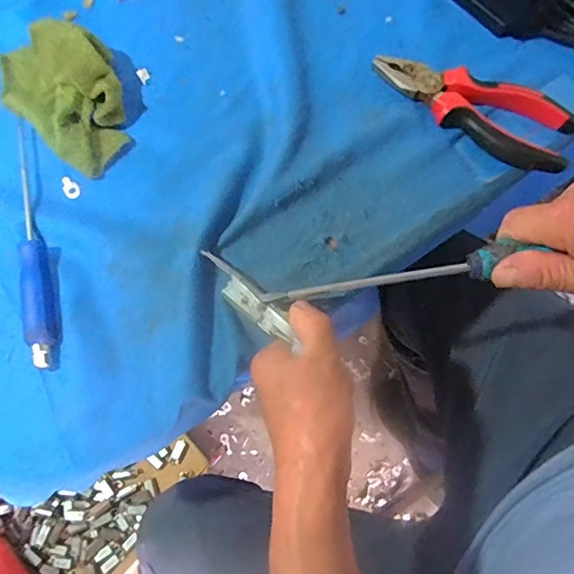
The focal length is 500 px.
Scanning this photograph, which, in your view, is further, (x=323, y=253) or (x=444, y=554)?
(x=444, y=554)

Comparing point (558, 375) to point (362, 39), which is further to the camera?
point (558, 375)

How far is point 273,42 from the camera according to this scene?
0.410 m

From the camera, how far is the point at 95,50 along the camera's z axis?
1.227ft

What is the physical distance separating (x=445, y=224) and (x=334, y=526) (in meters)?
0.228

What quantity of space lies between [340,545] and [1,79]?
417 mm

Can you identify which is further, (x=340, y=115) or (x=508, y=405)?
(x=508, y=405)

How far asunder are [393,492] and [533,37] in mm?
762

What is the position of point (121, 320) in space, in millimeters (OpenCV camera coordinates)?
(-117, 24, 347)

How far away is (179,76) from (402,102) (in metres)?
0.179

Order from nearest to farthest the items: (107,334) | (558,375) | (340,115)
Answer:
(107,334) < (340,115) < (558,375)

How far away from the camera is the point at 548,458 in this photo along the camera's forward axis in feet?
1.450

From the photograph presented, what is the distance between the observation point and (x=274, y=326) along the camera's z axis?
338 millimetres

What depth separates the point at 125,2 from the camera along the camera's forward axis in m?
0.430

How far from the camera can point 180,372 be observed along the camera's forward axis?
1.105 ft

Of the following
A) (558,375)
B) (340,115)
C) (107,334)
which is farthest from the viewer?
(558,375)

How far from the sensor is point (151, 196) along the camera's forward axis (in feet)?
1.233

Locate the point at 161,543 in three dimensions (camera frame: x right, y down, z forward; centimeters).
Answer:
(-12.2, 24.8, 47.2)

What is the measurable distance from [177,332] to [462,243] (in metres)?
0.393

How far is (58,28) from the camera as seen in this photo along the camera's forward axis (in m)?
0.376

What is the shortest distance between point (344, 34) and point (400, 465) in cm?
76.0

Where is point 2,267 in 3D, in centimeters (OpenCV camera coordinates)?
(-20.9, -1.4, 36.1)

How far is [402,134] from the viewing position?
39.4 cm
